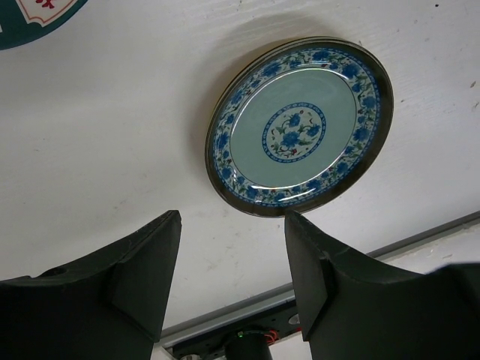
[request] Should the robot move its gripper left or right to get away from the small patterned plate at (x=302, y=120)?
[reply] Left.
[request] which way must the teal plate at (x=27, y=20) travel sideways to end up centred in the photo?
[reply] Right.
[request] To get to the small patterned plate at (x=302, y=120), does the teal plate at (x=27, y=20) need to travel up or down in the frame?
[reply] Down.
